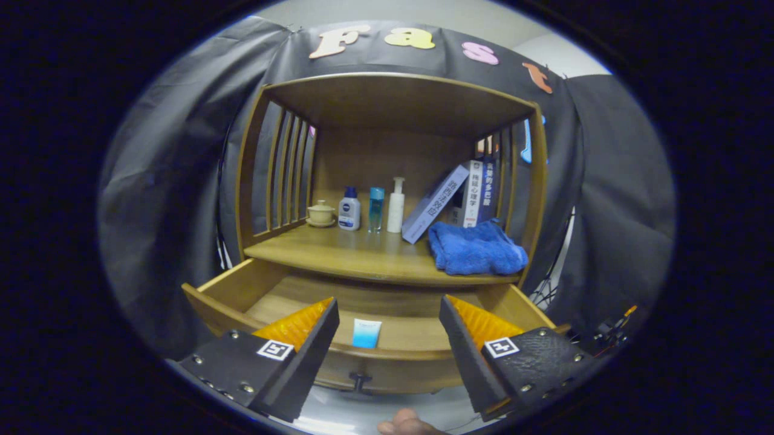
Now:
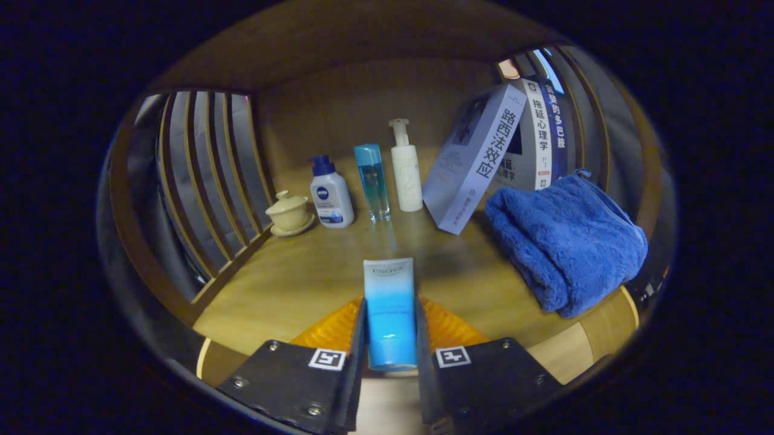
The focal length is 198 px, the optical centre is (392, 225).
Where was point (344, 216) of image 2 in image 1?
[354, 224]
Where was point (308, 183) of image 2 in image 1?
[338, 200]
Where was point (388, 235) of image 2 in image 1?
[376, 241]
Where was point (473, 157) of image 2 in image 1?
[427, 204]
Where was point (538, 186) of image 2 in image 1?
[465, 226]
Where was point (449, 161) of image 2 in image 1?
[421, 206]
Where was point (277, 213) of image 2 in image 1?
[315, 210]
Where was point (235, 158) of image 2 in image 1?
[300, 170]
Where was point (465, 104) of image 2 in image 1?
[444, 173]
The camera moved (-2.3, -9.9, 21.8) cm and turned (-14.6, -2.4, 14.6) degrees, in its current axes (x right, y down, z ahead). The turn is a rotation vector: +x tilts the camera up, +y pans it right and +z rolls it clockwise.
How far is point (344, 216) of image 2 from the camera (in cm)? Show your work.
In image 1: (354, 224)
Lens distortion: small
Corrected for the turn = (354, 224) rotated by (14.6, 2.4, -14.6) degrees = (356, 182)
Parallax in y = 182 − 216 = -34 px
Pixels from centre = 182 − 225 = -43 px
Depth = (focal length × move down − pixels from centre × move ahead) / parallax = (198 × (-9.9) − (-43) × 21.8) / (-34) = (-1960.2 − (-937.4)) / (-34) = -1022.8 / (-34) = 30.1 cm
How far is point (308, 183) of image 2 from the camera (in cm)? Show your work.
In image 1: (338, 200)
Lens distortion: too large to triangulate
Estimated depth ≈ 36.5 cm
